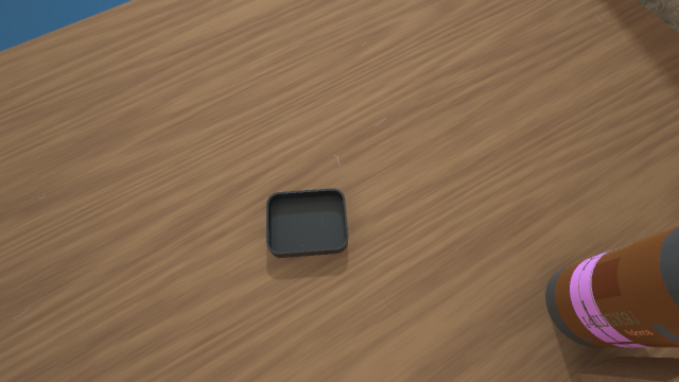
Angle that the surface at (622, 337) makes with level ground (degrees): 90 deg
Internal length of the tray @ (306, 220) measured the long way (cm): 6.6 centimeters
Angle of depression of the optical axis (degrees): 67 deg
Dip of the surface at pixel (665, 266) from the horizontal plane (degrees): 90 deg
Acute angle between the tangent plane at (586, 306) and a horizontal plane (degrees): 90 deg
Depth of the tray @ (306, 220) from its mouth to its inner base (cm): 1.2 centimeters
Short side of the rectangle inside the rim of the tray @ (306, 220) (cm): 5.3 centimeters
